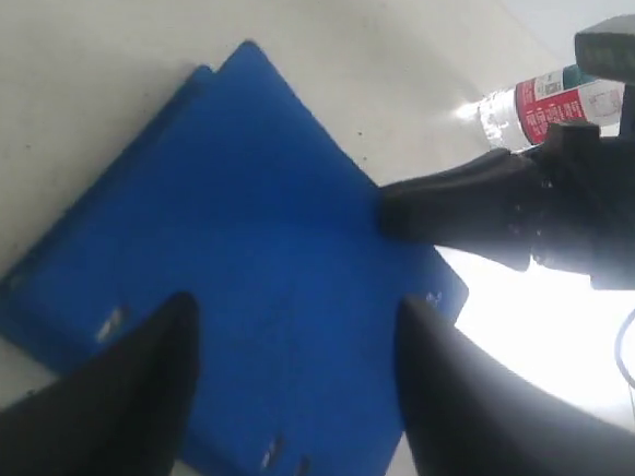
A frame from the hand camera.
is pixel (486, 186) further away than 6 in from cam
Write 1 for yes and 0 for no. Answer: 1
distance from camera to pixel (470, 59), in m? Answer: about 0.523 m
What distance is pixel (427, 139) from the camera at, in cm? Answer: about 42.4 cm
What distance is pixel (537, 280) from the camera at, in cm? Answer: about 53.9 cm
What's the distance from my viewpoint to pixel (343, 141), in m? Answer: about 0.338 m
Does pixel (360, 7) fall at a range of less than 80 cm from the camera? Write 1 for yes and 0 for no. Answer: 1
